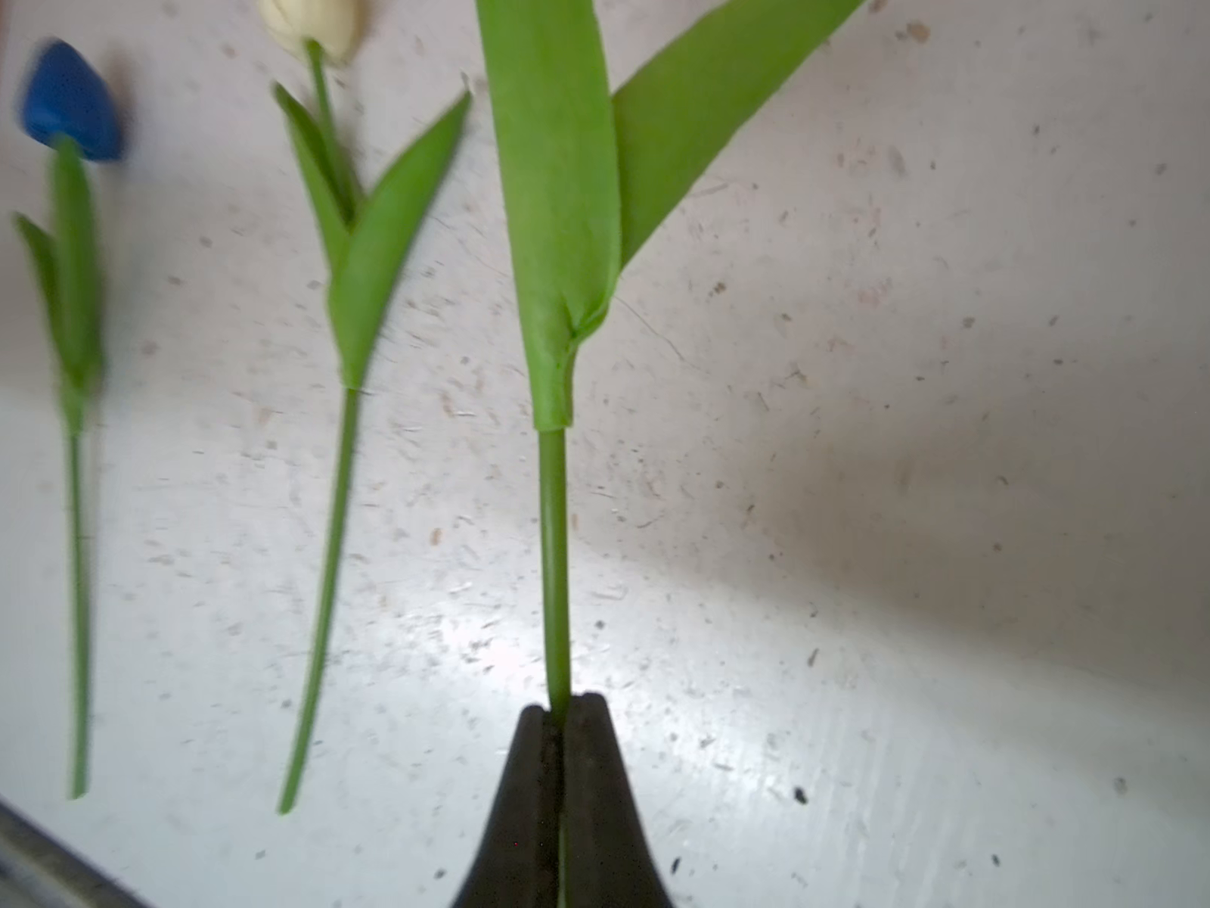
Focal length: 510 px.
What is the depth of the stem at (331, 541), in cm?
19.9
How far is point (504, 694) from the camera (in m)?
0.187
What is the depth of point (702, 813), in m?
0.168
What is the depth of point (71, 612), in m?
0.251
